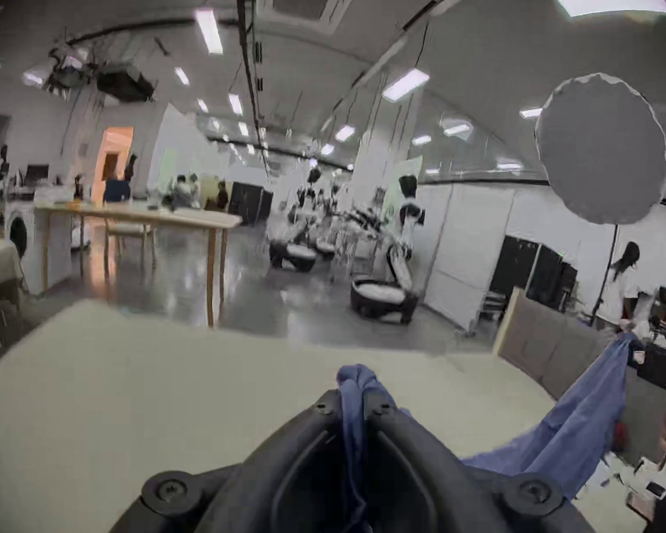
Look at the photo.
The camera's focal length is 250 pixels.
Point [385, 74] is it farther from camera than point [252, 381]? Return a boolean. -> True
Estimate the camera's range to point [530, 214]. -> 5.59 m.
Answer this for the image: point [482, 343] closer to the camera than point [248, 256]? Return a boolean. -> True
What's the range from the camera to point [246, 317]? -> 1.98 m.
How far are point [482, 343] and point [385, 74] from each other? -> 6.45 m.
How far is point [530, 214] to point [149, 269]? -> 8.65 m.
What's the z-distance of point [149, 269] from the camera? -> 2.41 m.
